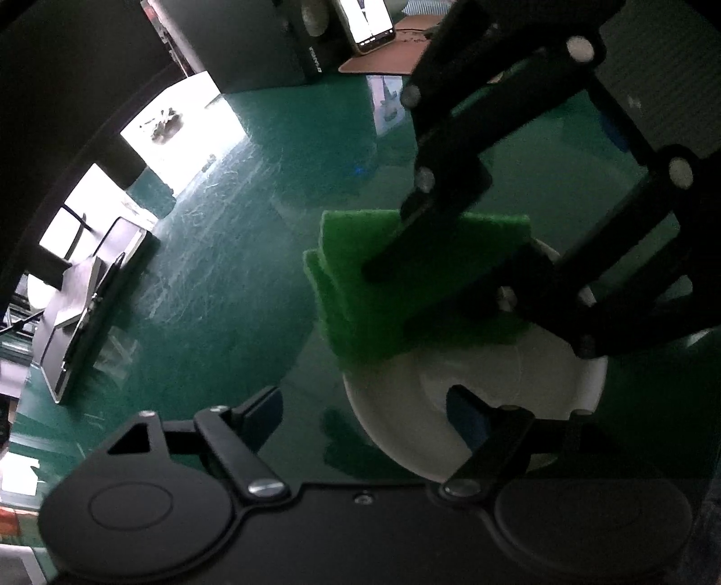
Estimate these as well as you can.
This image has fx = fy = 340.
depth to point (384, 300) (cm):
13.6
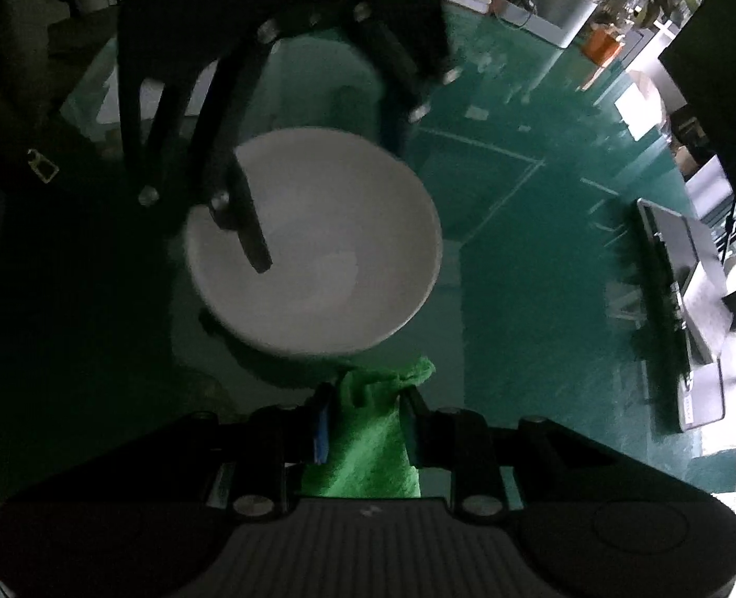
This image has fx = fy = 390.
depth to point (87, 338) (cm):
16.6
